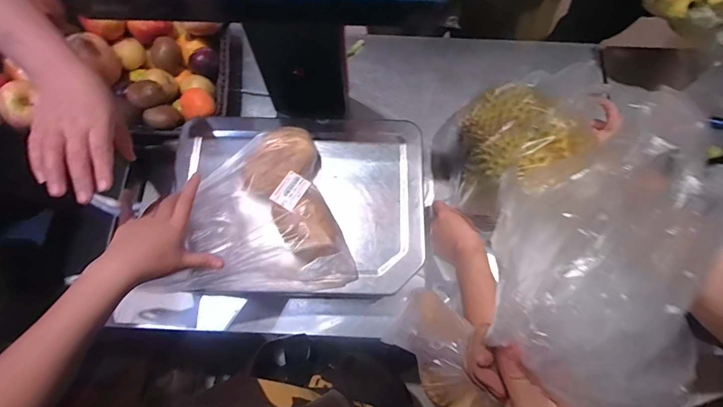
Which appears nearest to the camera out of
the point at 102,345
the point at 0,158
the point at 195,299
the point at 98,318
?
the point at 98,318

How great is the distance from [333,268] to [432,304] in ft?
0.503

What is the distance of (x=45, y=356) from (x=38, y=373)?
16 millimetres

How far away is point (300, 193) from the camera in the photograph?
501 mm

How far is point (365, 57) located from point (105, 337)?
84.9 centimetres

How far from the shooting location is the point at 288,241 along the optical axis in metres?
0.485

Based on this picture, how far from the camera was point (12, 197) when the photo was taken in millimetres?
570

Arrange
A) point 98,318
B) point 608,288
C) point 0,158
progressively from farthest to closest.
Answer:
point 0,158, point 98,318, point 608,288

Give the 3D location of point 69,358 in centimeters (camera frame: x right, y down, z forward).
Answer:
(-29.7, 15.7, 38.3)

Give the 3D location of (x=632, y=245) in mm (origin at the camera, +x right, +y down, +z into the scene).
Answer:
(113, 18, 158)

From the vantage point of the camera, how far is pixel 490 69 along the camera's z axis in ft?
2.478

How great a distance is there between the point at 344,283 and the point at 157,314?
1.177ft

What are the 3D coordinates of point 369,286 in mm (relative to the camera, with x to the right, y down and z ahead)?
(11, 116, 533)

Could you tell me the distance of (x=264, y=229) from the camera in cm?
49.6

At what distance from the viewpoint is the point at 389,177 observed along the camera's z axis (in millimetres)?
573

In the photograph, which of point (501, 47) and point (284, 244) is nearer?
point (284, 244)

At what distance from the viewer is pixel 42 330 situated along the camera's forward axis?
1.226 feet

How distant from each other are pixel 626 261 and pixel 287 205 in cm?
39.4

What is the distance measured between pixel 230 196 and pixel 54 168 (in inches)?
7.09

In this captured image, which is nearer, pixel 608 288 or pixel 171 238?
pixel 608 288

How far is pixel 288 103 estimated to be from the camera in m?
0.653

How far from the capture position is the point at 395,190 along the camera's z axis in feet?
1.856

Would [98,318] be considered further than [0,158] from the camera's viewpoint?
No
